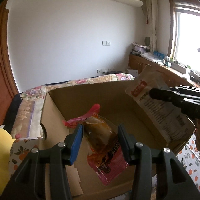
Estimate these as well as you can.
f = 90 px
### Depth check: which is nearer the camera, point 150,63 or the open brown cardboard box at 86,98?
The open brown cardboard box at 86,98, by the look of it.

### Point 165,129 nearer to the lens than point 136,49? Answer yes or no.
yes

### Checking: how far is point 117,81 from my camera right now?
Roughly 262 millimetres.

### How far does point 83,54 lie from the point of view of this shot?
Roughly 1613 millimetres from the viewpoint.

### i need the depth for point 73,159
Close to 68 millimetres.

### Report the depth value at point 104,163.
I'd say 95 millimetres.

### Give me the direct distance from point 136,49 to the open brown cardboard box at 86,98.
Just about 1948 millimetres.

